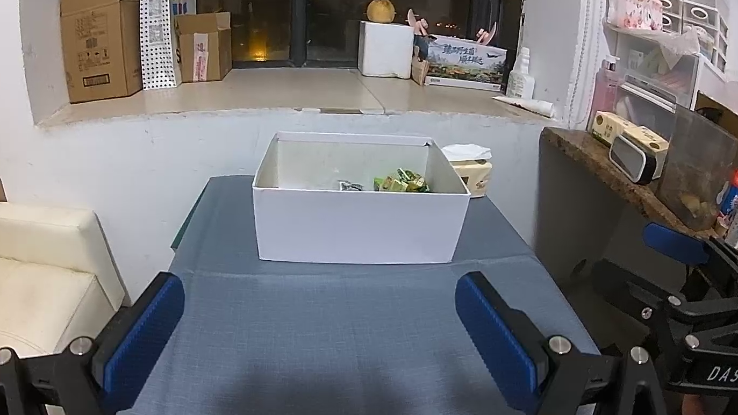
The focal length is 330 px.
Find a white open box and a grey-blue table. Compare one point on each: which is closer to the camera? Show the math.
White open box: at (355, 226), depth ≈ 43.1 cm
Grey-blue table: at (328, 344), depth ≈ 34.1 cm
Depths: 34.1 < 43.1
Closer to the camera: grey-blue table
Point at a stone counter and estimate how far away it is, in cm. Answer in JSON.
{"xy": [607, 167], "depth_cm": 53.3}
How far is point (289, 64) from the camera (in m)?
1.178
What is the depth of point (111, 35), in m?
0.718
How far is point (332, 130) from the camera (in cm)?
72.0
